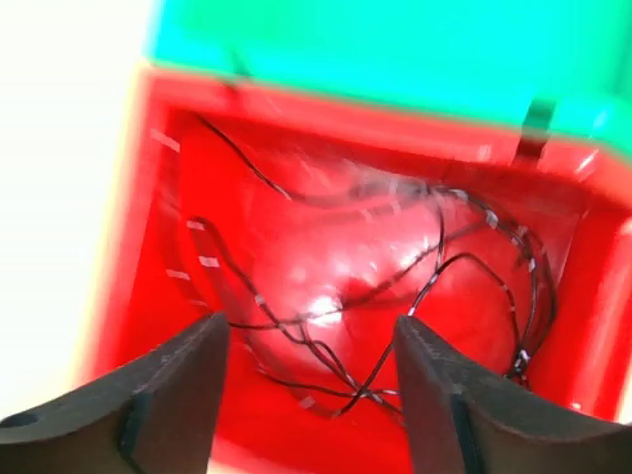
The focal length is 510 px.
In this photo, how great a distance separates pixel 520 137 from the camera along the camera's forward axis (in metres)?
0.139

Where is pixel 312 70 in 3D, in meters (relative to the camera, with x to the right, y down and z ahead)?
(-0.001, -0.051, 0.158)

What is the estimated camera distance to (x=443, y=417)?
8.5cm

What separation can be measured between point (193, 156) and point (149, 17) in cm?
12.0

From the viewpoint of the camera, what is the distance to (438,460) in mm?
90

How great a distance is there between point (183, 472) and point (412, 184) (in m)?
0.156

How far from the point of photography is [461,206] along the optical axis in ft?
0.709

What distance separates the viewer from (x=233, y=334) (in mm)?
241

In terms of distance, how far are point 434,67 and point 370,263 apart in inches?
3.52

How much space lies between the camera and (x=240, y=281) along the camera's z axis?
0.785ft

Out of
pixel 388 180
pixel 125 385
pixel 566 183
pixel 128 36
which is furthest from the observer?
pixel 128 36

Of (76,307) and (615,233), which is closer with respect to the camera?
(615,233)

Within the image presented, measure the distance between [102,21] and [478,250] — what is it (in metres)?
0.226

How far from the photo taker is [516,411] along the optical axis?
7.5 cm

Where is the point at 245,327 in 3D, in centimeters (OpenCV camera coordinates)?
(-3.4, 4.4, 24.0)

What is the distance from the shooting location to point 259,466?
155 millimetres

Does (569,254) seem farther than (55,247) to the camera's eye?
No

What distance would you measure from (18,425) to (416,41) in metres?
0.209

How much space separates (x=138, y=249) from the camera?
17.2 centimetres

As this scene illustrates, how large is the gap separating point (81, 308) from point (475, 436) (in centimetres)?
25.4

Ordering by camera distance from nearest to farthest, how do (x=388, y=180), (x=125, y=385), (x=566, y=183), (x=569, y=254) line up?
(x=125, y=385), (x=566, y=183), (x=569, y=254), (x=388, y=180)

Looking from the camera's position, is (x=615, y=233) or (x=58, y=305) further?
(x=58, y=305)

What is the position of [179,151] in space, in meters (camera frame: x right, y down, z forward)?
(-0.047, -0.030, 0.179)
